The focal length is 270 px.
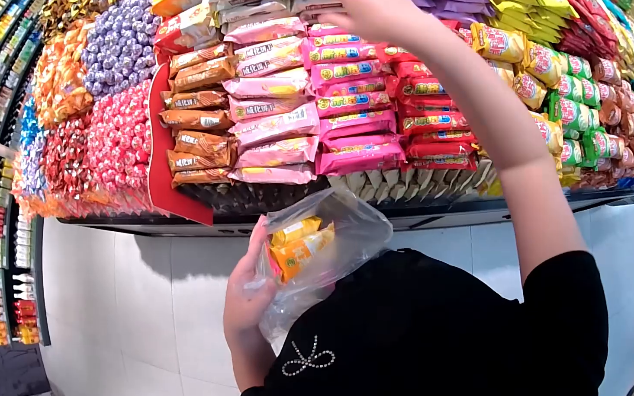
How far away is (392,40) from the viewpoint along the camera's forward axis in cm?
20.0

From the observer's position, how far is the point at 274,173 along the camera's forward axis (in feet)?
1.32

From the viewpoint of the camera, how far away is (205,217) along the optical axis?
1.869 ft

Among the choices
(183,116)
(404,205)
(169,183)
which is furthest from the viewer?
(404,205)

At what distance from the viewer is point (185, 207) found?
485mm

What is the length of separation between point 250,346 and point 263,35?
1.536 ft

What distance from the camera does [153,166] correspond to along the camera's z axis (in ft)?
1.24

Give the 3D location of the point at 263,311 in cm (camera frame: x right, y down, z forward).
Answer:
(-6.1, 13.5, 29.1)

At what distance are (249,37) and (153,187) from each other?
29.5cm

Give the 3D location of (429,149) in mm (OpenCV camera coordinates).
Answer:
(164, -70, 359)

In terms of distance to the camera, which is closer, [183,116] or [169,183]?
[183,116]

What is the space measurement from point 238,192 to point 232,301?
0.23 metres

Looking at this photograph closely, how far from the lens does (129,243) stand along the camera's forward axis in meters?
1.61

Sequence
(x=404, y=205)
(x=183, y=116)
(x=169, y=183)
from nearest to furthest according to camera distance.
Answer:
1. (x=183, y=116)
2. (x=169, y=183)
3. (x=404, y=205)

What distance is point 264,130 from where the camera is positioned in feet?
1.23

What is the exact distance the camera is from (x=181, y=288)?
4.800 feet

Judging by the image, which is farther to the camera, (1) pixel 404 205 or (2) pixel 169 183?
(1) pixel 404 205

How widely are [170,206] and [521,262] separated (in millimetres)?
544

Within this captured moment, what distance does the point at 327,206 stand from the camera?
0.80m

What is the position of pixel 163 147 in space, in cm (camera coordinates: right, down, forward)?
(-26.7, -9.0, 40.2)

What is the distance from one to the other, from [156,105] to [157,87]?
35 millimetres

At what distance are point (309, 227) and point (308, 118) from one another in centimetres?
23.9
